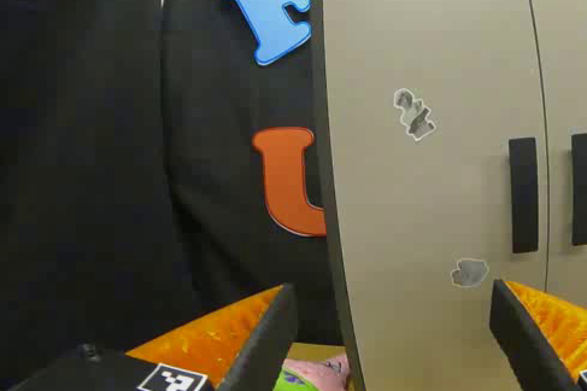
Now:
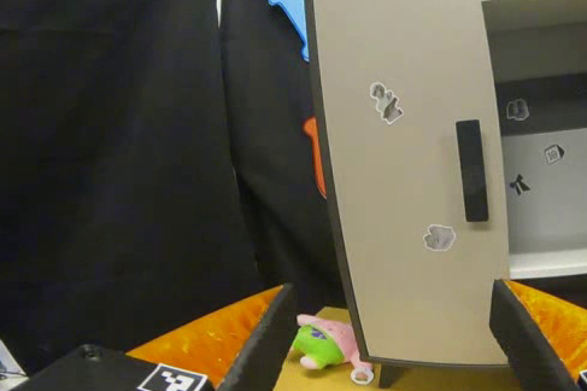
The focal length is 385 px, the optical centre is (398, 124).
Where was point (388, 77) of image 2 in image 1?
[418, 84]
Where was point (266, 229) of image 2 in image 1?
[204, 255]
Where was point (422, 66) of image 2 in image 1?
[460, 73]
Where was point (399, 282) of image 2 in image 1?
[412, 326]
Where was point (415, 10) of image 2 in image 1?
[454, 7]
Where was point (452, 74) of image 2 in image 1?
[496, 86]
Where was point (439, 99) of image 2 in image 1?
[479, 114]
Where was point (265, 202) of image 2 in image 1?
[203, 223]
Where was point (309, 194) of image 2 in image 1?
[255, 219]
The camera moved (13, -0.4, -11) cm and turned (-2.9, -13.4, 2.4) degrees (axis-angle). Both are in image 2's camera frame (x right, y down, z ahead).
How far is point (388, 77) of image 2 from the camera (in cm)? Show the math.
In image 1: (418, 84)
Lens distortion: too large to triangulate
Depth ~ 51.7 cm
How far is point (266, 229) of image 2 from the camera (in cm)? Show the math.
In image 1: (204, 255)
Lens distortion: too large to triangulate
Depth ~ 114.1 cm
